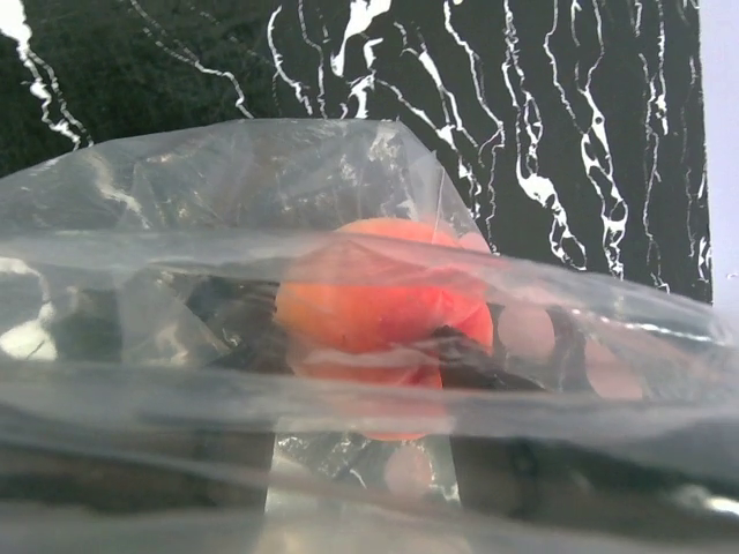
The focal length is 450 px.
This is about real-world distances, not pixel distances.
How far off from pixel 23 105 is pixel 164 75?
4.4 centimetres

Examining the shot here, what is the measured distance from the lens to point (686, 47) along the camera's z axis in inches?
11.94

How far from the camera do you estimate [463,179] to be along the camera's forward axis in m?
0.227

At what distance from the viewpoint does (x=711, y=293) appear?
1.211ft

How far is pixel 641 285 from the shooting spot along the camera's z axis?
31.5cm

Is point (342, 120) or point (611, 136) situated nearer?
point (342, 120)

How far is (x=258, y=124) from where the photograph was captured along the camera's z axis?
0.177m

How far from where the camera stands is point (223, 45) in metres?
0.165

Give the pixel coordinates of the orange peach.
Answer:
(381,301)

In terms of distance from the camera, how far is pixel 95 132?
15.0cm

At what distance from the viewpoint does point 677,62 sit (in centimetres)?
30.1

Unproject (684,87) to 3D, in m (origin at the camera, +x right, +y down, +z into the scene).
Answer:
(0.217, -0.135, 0.309)

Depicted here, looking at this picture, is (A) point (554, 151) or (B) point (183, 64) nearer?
(B) point (183, 64)

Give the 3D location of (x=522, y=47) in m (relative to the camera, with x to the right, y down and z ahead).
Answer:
(0.079, -0.123, 0.234)

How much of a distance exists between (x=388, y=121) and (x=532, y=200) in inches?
3.97

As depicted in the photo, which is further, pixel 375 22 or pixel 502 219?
pixel 502 219

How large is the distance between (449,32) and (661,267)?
23.5 centimetres

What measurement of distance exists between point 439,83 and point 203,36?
0.349 feet
